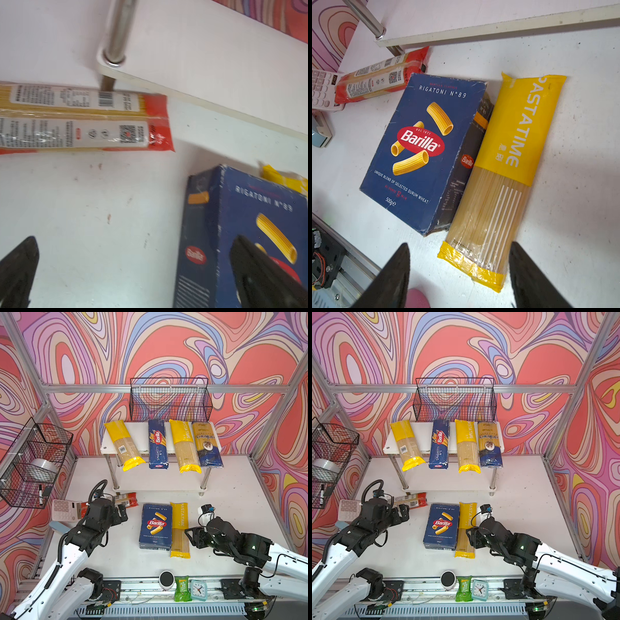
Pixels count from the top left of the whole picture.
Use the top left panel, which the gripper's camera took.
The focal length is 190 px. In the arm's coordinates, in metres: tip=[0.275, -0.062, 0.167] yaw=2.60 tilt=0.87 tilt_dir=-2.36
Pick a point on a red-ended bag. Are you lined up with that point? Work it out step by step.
Red-ended bag: at (48, 118)
Spot straight below the gripper: (93, 231)
Gap right in the image ≈ -0.066 m
Gap up in the image ≈ 0.120 m
Image right, in the arm's axes = (cos(yaw), sin(yaw)) = (cos(2.60), sin(2.60)) = (-0.857, 0.516)
Image up, in the arm's axes = (-sin(yaw), cos(yaw)) = (-0.516, -0.857)
Move = gap right × image right + gap up × image up = -0.066 × (-0.857, 0.516) + 0.120 × (-0.516, -0.857) = (-0.005, -0.137) m
New position = tip + move = (0.275, -0.062) + (-0.005, -0.137) = (0.270, -0.199) m
Distance to move = √((-0.005)² + (-0.137)²) = 0.137 m
Lined up (within 0.02 m)? 0.137 ≥ 0.02, so no
